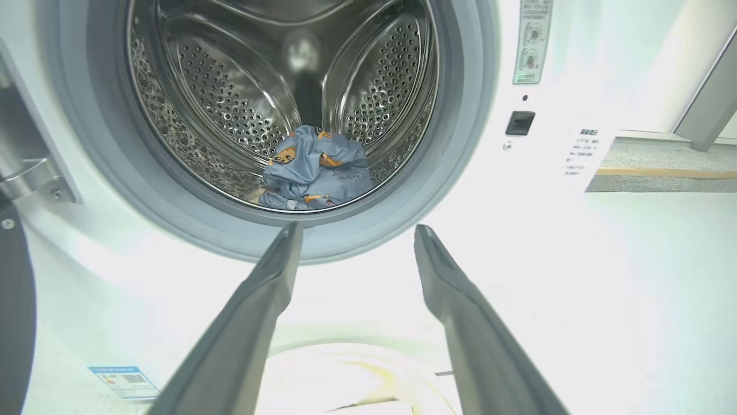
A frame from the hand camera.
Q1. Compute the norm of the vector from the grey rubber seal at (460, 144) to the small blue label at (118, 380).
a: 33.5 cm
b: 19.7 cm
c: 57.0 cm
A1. c

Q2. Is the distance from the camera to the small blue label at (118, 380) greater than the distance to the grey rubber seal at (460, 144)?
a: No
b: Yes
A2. b

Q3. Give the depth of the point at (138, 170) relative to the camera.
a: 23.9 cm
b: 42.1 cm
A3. a

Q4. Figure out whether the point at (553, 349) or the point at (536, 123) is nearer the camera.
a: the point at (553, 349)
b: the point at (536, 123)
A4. b

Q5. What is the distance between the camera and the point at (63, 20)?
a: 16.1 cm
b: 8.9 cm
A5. a

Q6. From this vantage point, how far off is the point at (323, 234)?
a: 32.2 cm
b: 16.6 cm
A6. a

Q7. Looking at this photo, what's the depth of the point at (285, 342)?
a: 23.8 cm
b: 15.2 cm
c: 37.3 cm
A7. c

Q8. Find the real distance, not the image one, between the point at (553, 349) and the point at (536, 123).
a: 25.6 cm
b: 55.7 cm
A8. b

